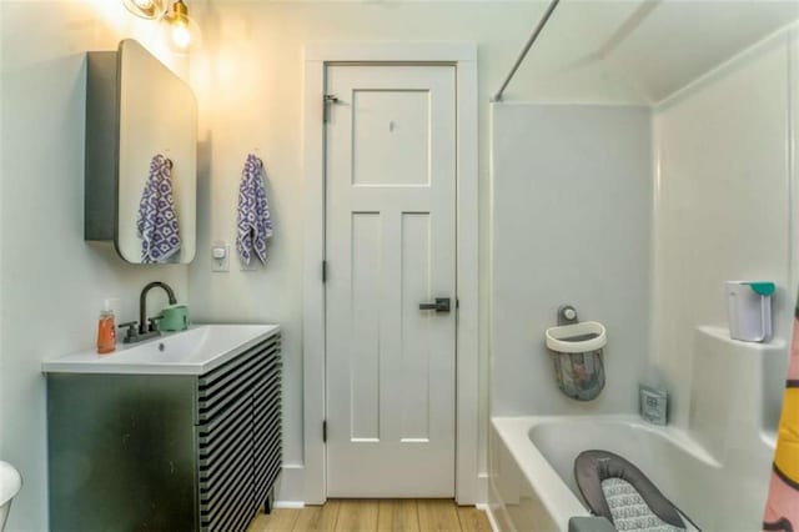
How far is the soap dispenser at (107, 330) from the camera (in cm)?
129.7
